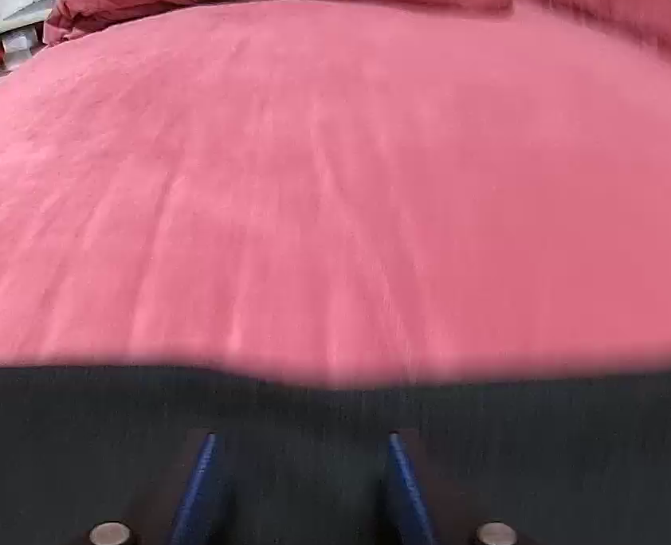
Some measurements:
I need the actual distance from the spot at pixel <253, 94> to the spot at pixel <429, 211>, not the on-screen one. (Unit: metres)
Answer: 0.223 metres.
Tell me how far into the scene the spot at pixel <253, 94> sits, measured from the camera. (Unit: metres)
Answer: 0.429 metres.
In this image, which is closer: the spot at pixel <457, 352> or the spot at pixel <487, 223>?
Answer: The spot at pixel <457, 352>.
